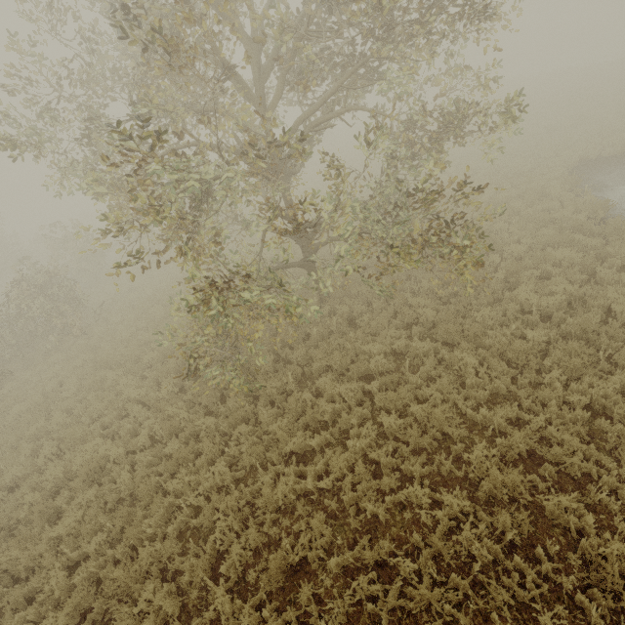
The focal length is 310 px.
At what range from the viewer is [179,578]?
5.92m

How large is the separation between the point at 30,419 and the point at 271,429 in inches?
356

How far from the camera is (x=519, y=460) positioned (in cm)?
584

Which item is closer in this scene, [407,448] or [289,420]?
[407,448]

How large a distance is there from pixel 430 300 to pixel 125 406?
995cm

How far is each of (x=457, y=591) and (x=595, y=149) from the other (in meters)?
19.6

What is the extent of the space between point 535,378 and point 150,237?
21.7m

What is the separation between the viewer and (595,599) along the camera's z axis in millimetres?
4176

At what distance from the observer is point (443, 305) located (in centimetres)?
992

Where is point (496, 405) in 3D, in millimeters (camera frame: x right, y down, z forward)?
(4006, 2030, 6801)

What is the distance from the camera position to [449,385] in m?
7.20

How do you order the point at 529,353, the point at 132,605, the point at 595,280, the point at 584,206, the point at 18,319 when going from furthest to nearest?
the point at 18,319, the point at 584,206, the point at 595,280, the point at 529,353, the point at 132,605

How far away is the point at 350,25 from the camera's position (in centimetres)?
685

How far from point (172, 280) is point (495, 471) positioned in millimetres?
17569

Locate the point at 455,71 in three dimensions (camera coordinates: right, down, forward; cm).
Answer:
(382, -643, 835)

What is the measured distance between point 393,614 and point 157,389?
8810mm

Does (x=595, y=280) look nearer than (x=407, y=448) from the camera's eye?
No

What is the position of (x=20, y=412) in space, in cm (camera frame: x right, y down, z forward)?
(-1060, 363, 1132)

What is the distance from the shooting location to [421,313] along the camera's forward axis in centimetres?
925

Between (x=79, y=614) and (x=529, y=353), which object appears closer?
(x=79, y=614)

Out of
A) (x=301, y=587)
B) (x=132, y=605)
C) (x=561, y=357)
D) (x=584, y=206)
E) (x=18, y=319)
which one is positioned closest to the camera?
(x=301, y=587)

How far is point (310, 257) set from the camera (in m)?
9.45

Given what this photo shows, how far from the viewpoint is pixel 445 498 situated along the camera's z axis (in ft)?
17.4
